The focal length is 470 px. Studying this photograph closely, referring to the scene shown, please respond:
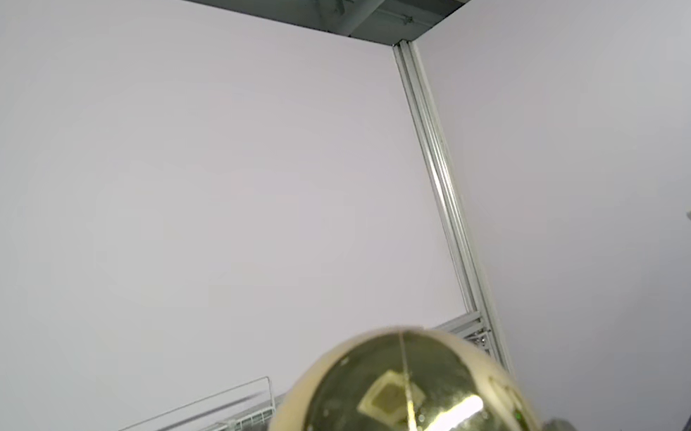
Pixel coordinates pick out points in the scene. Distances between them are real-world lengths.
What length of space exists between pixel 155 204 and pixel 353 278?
0.301 m

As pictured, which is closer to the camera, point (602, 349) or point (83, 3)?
point (83, 3)

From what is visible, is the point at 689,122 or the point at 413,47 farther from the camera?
the point at 413,47

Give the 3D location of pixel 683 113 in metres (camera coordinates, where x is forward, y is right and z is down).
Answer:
(0.606, 0.472, -0.133)

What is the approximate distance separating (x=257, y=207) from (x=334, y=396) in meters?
0.602

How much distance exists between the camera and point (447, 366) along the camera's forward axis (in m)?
0.079

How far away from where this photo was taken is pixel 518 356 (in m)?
0.839

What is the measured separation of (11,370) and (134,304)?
0.112 m

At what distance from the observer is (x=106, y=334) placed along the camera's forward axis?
20.64 inches

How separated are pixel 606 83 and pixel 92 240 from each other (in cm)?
71.6

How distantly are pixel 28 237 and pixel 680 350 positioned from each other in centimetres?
80.5

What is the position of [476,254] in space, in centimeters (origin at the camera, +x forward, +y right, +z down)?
(89.2, 25.5, 6.7)

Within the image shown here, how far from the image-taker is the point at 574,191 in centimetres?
73.4

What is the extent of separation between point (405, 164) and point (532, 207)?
0.793 feet

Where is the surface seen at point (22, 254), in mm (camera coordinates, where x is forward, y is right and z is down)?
(500, -309, 33)

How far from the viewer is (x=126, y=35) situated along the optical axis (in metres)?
0.622

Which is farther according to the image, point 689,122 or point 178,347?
point 689,122

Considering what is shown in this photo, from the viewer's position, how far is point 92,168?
556 millimetres

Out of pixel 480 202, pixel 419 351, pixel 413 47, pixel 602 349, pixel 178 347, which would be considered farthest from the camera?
pixel 413 47

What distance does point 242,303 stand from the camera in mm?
622

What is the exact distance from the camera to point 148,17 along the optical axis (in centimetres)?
64.7

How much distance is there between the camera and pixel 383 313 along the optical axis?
2.495 feet

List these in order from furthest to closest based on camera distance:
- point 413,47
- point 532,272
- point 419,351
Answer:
1. point 413,47
2. point 532,272
3. point 419,351
